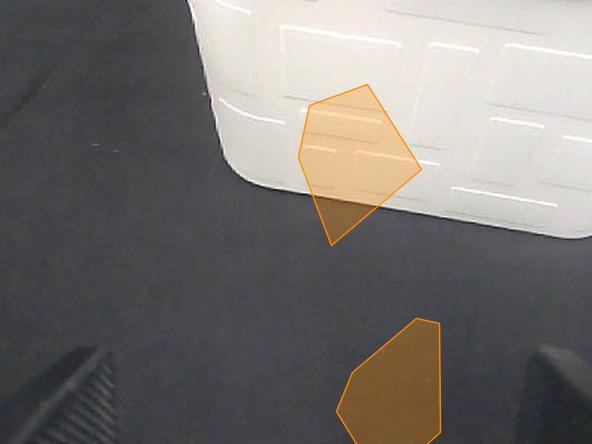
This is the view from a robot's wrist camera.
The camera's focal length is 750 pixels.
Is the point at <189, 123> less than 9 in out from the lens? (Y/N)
N

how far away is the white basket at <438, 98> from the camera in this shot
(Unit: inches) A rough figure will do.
approx. 12 in

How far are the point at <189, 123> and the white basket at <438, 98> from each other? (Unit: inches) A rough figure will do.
approx. 7 in

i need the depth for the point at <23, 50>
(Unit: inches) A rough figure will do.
approx. 18 in

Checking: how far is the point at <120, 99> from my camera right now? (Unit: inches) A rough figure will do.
approx. 17 in

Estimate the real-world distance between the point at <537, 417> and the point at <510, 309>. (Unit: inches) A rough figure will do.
approx. 10 in

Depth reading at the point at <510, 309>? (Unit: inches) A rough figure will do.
approx. 14 in

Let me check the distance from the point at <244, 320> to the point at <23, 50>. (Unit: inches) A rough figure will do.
approx. 9 in

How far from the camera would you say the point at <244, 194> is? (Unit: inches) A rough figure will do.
approx. 16 in

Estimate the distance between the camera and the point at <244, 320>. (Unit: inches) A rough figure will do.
approx. 14 in

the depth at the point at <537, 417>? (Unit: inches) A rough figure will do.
approx. 4 in

